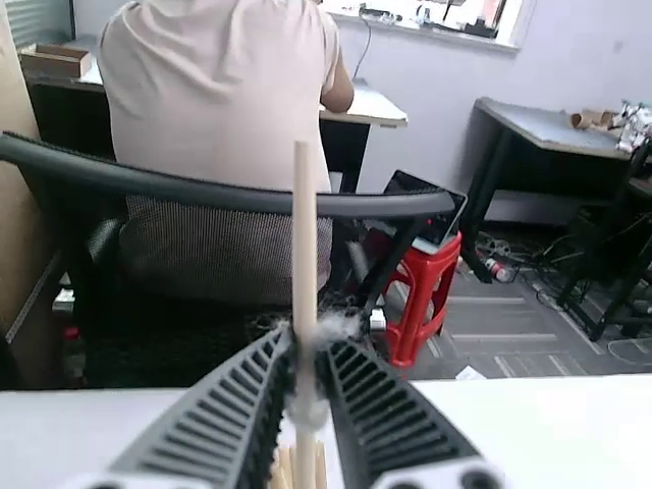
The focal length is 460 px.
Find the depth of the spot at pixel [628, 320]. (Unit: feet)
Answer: 6.6
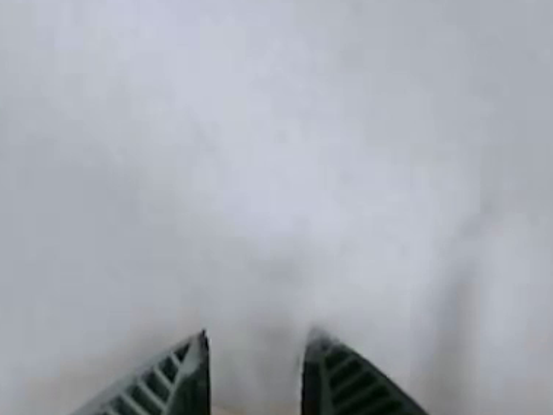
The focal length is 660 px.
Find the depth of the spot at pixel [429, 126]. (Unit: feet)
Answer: 0.4
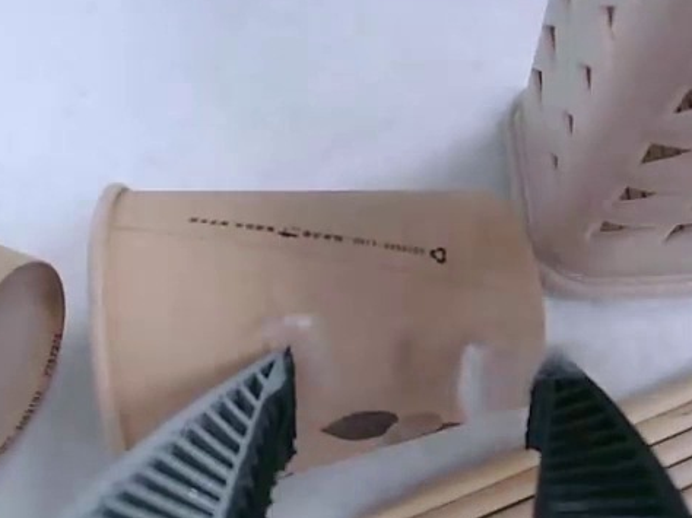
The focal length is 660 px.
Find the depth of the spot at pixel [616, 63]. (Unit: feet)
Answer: 0.4
